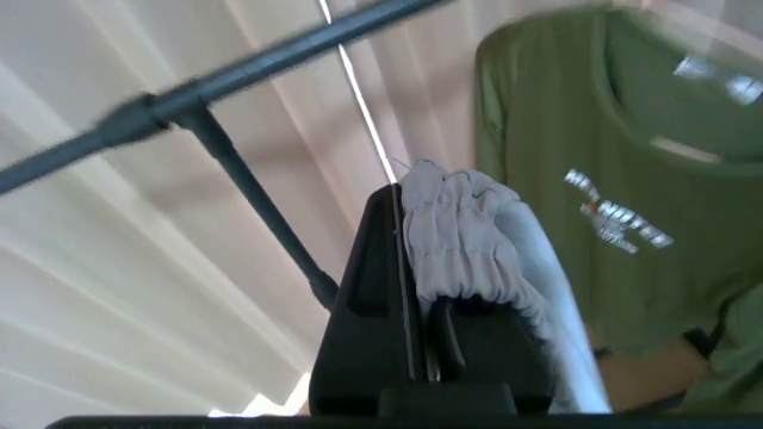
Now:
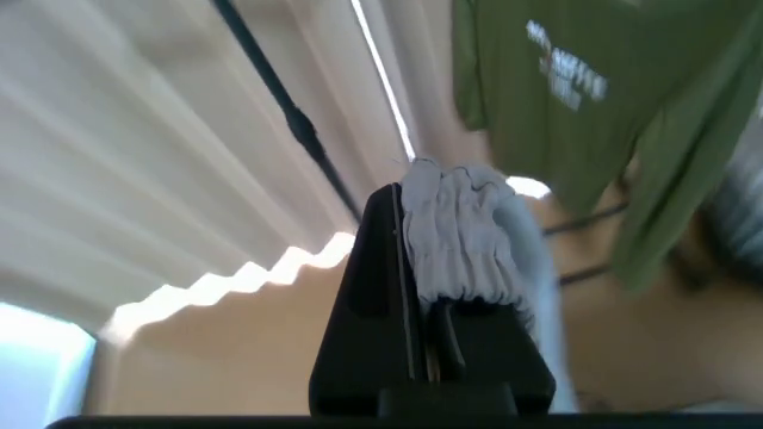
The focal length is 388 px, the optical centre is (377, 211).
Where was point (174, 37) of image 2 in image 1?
[186, 185]
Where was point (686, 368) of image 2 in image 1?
out of view
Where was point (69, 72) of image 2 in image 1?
[72, 222]
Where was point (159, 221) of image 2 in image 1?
[156, 359]
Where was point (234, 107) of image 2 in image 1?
[245, 246]
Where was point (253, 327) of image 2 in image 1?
out of view
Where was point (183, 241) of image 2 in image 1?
[180, 377]
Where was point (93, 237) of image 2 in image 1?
[80, 381]
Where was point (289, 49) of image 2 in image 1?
[305, 188]
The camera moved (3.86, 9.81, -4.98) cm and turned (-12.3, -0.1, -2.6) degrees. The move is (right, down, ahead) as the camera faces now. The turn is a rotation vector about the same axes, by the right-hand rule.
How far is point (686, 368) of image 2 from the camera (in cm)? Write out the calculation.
Same point in image 1: out of view, so can't triangulate
Depth by eye: about 90.1 cm
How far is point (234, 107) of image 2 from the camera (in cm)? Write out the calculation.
Same point in image 1: (245, 246)
Lens distortion: small
With the camera's turn undone = (245, 246) rotated by (12.3, 0.1, 2.6) degrees = (245, 156)
Shift in y = 156 - 107 = 49 px
Pixels from centre = 156 - 211 = -55 px
Depth = (focal length * move down - pixels from centre * move ahead) / shift = (388 * 9.81 - (-55) * (-4.98)) / 49 = (3806.28 - 273.9) / 49 = 3532.38 / 49 = 72.1 cm
